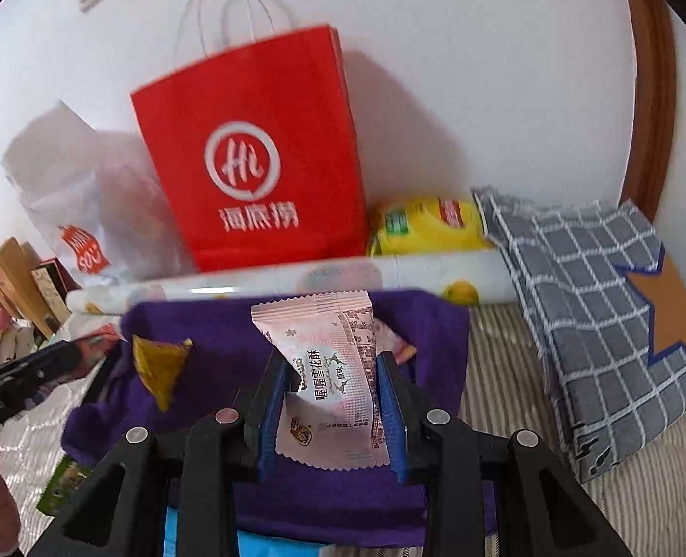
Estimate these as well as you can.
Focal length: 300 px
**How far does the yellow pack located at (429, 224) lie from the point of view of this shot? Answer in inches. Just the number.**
13.4

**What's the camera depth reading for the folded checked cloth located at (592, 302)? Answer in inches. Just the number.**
8.7

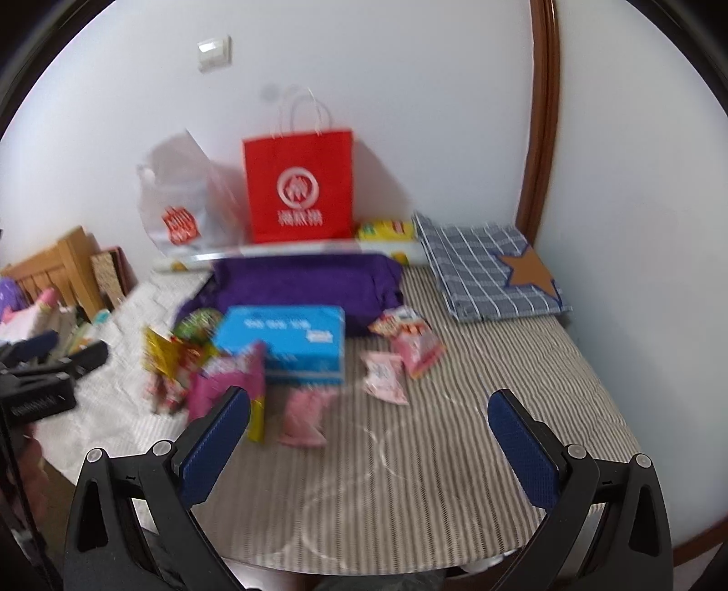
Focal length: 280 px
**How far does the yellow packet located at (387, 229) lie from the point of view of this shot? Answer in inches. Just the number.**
24.6

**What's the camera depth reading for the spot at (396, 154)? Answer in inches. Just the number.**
23.1

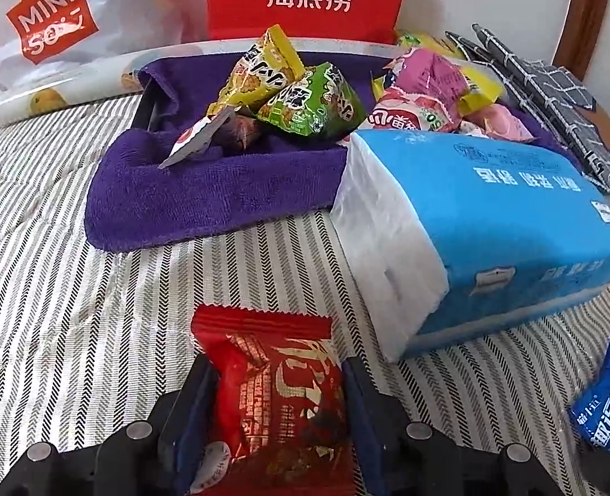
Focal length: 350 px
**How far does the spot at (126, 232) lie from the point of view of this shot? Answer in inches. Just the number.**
5.8

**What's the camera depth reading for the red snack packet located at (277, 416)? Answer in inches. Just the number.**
3.4

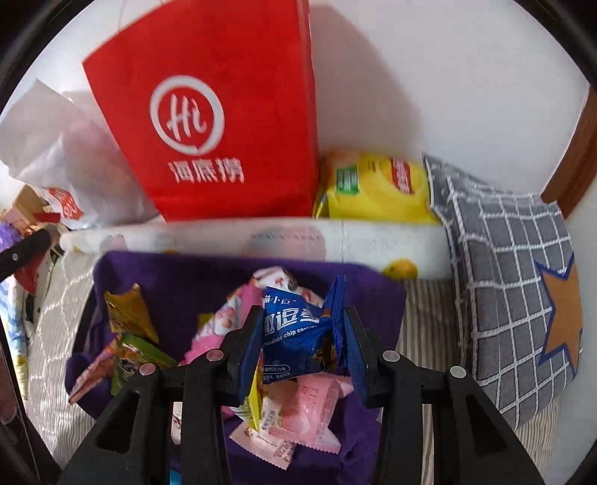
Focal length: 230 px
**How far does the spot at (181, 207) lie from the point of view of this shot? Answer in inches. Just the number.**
10.5

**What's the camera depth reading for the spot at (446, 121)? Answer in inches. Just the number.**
8.9

